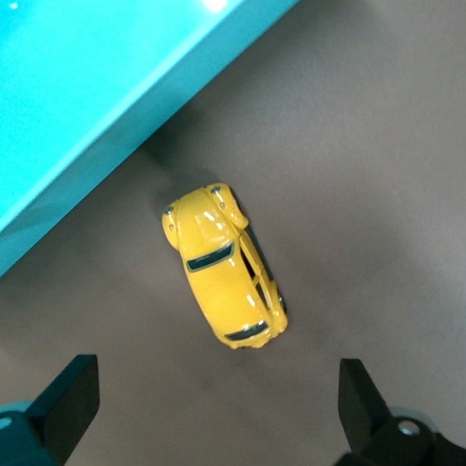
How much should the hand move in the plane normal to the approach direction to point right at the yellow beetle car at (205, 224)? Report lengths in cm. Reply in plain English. You'd move 1.3 cm to the left and 5.7 cm up.
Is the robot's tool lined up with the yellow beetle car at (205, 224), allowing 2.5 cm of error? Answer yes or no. no
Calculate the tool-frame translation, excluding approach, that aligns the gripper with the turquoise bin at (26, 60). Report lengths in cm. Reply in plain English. To center the turquoise bin at (26, 60) on the tool axis, the gripper moves 12.3 cm to the left and 15.6 cm up.
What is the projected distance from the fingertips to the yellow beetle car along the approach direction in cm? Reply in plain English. It's 7.9 cm.
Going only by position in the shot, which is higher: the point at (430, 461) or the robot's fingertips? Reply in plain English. The robot's fingertips are higher in the shot.
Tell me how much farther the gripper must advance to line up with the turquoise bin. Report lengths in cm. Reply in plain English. Roughly 9.8 cm.
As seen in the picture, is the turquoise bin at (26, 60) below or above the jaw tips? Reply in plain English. The turquoise bin at (26, 60) appears above the jaw tips in the picture.
